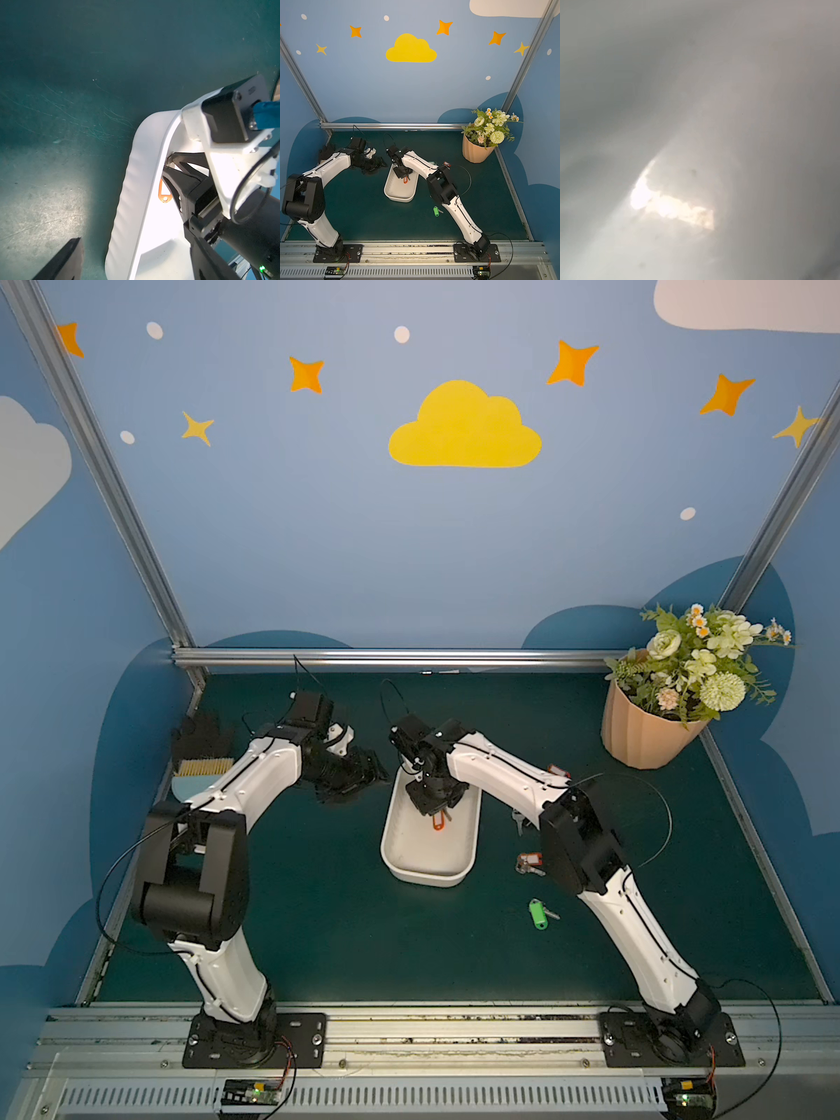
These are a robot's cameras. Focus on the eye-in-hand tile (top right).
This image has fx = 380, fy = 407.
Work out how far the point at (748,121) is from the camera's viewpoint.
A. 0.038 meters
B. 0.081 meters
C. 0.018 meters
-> B
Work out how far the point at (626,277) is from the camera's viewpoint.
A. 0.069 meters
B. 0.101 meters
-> B
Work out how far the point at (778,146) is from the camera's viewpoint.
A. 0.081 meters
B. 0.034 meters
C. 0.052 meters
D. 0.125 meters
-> A
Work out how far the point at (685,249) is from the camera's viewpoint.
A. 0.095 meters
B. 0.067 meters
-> A
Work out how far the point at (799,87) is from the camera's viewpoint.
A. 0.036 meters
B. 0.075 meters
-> B
